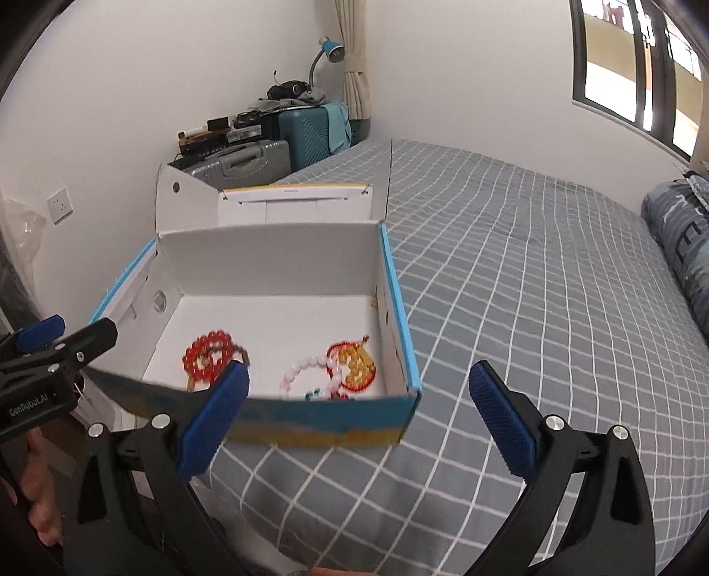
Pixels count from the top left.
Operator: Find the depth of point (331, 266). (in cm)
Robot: About 37.3 cm.
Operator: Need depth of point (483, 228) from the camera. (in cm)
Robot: About 62.5 cm.
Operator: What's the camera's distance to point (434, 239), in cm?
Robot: About 56.6 cm.
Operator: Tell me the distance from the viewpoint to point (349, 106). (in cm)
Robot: About 107.7 cm.
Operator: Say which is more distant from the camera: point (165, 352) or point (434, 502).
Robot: Point (165, 352).
